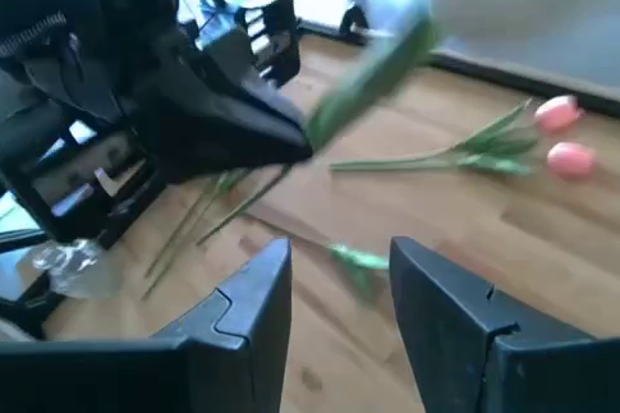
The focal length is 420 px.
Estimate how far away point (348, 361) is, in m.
0.484
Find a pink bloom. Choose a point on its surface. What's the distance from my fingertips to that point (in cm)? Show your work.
Where the fingertips would meet: at (350, 253), depth ≈ 10.9 cm
Pink bloom: at (570, 159), depth ≈ 47.8 cm
Ahead = object depth - fingertip depth = 47.8 - 10.9 = 36.9 cm
Right of the fingertips ≈ 29.2 cm
Down from the fingertips ≈ -4.6 cm
Straight-line distance = √(ahead² + right² + down²) = √(36.9² + 29.2² + (-4.6)²) = 47.3 cm
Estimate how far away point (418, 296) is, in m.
0.085
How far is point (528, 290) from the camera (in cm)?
44.9
